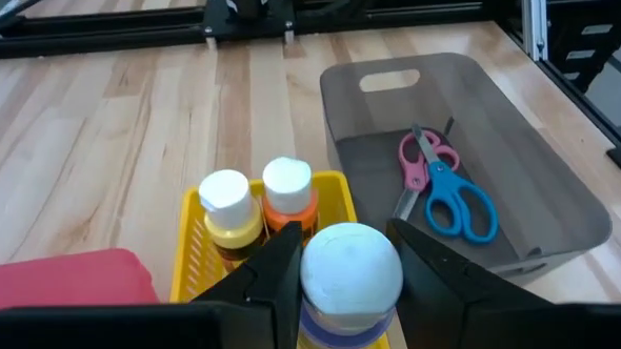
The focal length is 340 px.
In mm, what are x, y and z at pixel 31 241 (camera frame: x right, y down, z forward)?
(-232, 56, 284)

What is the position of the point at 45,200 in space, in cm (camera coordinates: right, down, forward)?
(-24.1, 2.4, 31.1)

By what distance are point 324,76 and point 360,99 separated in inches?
1.90

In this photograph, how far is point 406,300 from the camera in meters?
0.084

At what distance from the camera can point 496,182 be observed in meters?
0.289

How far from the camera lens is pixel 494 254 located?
261 mm

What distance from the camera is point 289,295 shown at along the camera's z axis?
74 millimetres

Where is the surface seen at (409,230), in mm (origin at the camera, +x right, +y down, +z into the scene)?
(28, 16, 95)

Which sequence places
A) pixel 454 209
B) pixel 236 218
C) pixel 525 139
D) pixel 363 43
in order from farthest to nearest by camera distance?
pixel 363 43 > pixel 454 209 > pixel 525 139 > pixel 236 218

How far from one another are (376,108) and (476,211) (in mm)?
131

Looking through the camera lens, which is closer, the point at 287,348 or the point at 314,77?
the point at 287,348

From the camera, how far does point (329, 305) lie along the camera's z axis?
3.26 inches

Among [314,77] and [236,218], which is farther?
[314,77]

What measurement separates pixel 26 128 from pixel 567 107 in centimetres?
59.8

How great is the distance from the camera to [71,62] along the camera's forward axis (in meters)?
0.457

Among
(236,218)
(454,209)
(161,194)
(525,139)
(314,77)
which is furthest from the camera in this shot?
(314,77)

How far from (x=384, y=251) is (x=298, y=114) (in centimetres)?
30.3

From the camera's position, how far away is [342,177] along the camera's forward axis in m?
0.244

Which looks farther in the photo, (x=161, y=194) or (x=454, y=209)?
(x=161, y=194)

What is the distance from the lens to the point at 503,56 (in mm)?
443

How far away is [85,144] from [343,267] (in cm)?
36.6

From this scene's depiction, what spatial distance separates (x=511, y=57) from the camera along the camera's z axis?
441 millimetres

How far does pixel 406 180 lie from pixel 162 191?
0.221 meters
